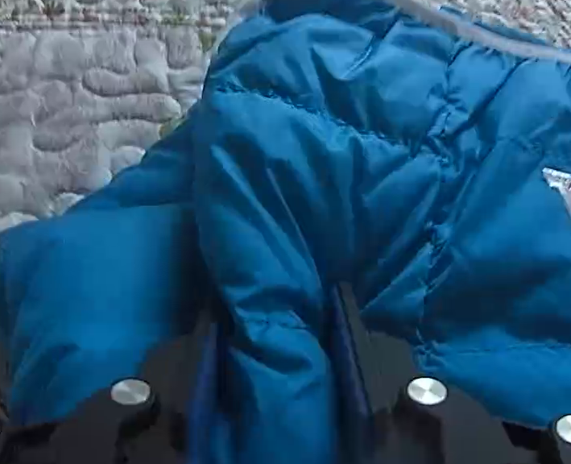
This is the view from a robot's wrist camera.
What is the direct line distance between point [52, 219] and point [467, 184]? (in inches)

About 4.6 inches.

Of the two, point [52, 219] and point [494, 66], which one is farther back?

Point [494, 66].

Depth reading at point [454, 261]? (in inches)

Maybe 4.8 inches.

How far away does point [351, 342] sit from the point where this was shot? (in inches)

It's about 3.8 inches away.

